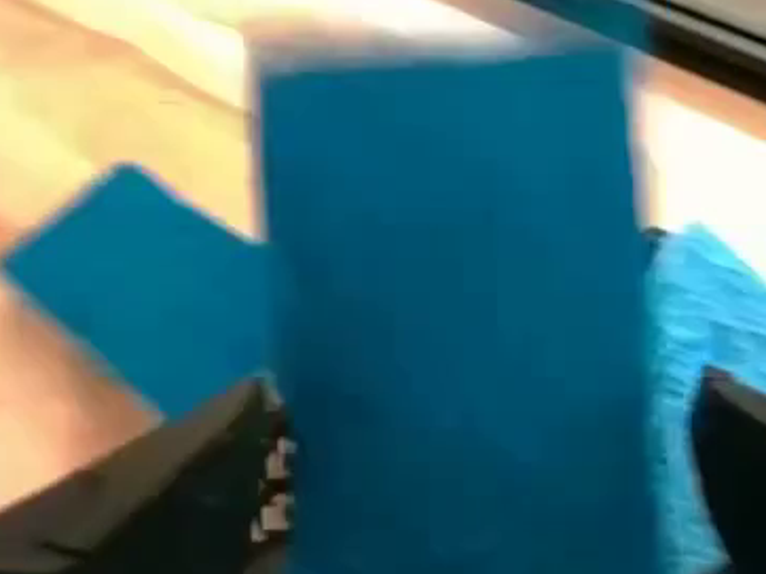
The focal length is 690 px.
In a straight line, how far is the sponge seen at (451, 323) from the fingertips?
19 millimetres
